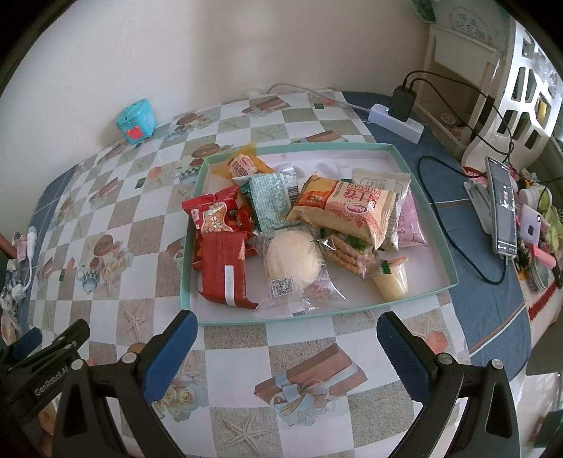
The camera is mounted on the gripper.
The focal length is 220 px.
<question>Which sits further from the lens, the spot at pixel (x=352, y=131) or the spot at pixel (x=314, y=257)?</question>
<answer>The spot at pixel (x=352, y=131)</answer>
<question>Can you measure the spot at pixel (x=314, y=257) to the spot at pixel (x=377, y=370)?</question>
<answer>About 13.0 cm</answer>
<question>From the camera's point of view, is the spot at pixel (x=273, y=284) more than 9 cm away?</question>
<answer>Yes</answer>
